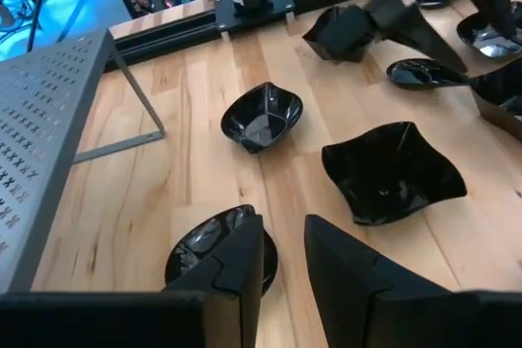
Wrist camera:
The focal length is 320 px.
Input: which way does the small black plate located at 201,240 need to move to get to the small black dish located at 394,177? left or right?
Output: right
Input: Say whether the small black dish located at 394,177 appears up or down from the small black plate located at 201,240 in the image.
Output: up
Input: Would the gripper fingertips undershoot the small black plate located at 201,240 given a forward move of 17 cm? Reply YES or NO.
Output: NO
